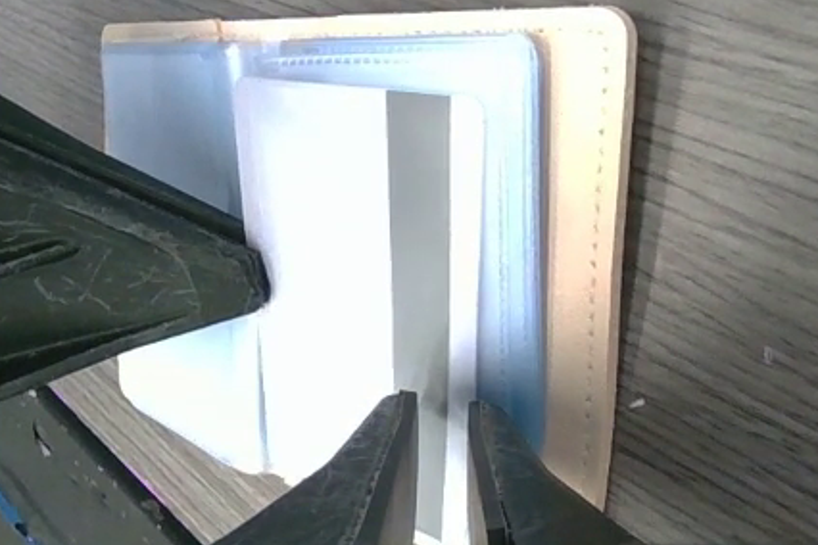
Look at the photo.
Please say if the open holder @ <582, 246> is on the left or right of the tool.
right
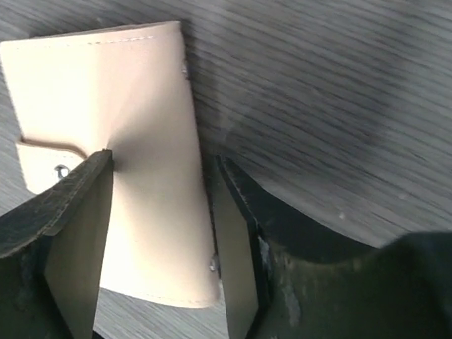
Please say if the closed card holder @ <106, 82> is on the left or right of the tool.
left
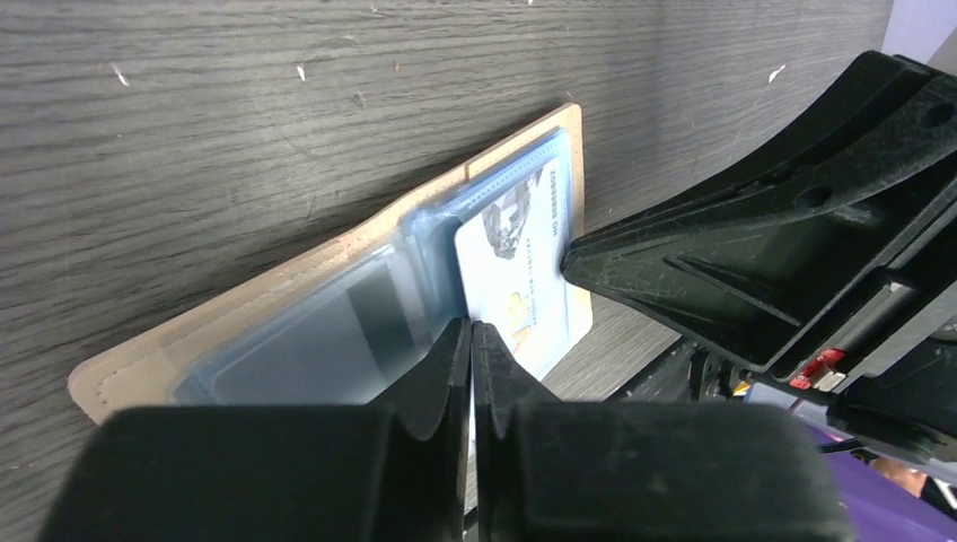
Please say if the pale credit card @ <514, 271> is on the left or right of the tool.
right
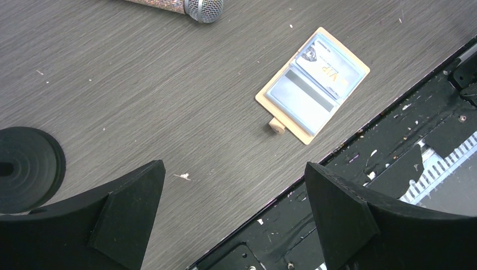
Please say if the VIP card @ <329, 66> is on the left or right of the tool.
right
